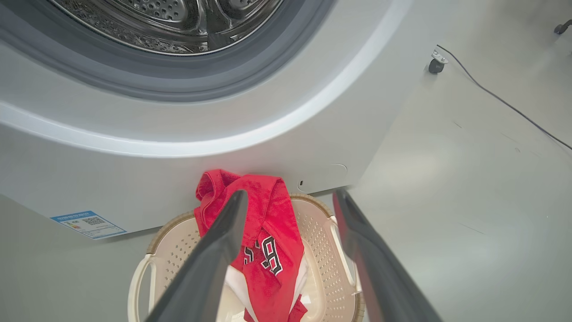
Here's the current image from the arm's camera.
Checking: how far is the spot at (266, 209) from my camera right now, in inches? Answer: 13.0 inches
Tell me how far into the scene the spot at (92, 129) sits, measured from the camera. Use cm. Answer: 24.7 centimeters
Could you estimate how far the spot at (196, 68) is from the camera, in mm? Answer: 232 millimeters
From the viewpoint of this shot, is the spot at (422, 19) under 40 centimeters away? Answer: Yes
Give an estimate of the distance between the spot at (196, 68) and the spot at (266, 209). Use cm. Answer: 20.5 centimeters
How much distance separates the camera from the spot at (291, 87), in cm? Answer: 27.2 centimeters
